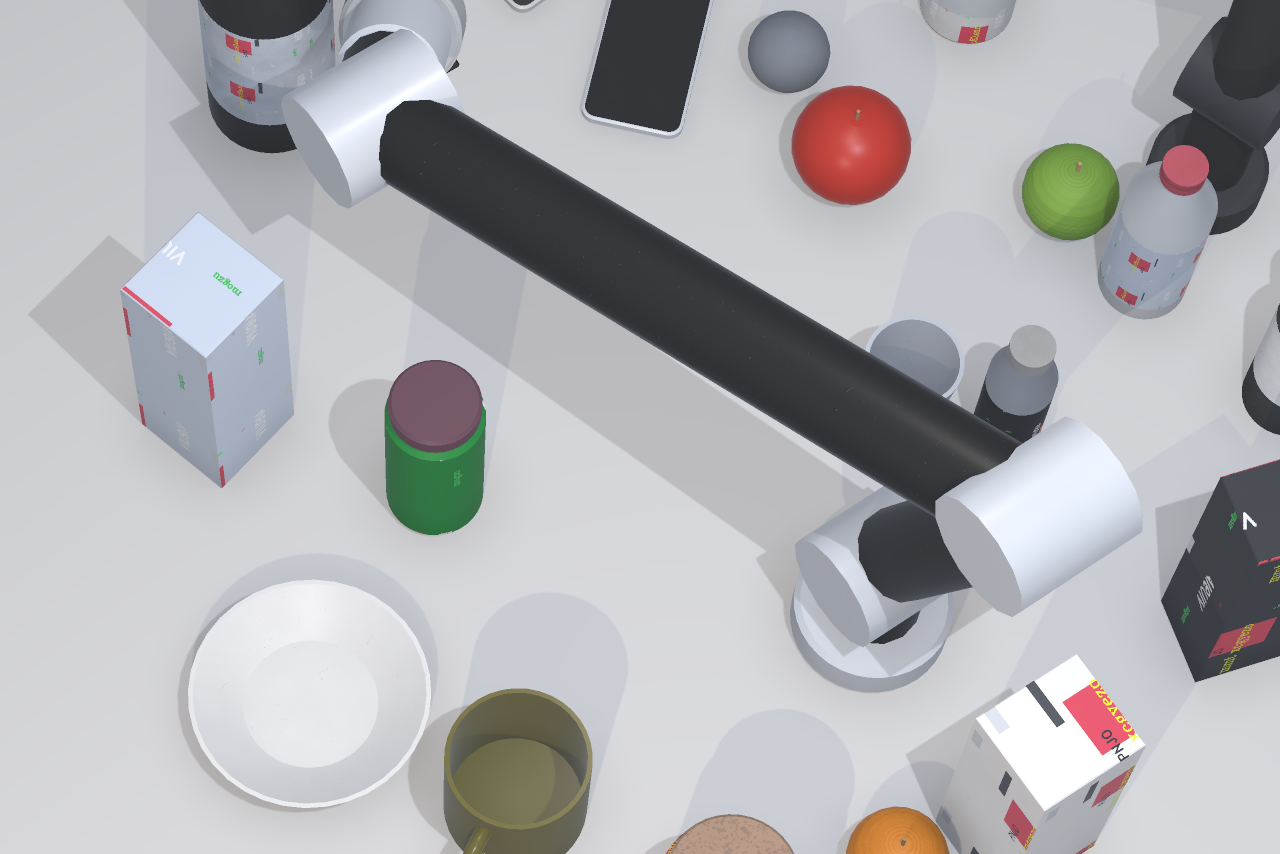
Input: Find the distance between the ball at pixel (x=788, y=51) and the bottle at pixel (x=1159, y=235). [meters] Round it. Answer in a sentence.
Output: It's about 0.3 m.
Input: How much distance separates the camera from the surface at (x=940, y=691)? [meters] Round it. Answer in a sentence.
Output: The camera is 2.5 m from the surface at (x=940, y=691).
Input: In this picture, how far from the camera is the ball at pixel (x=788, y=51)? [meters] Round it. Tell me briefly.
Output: Around 2.6 m.
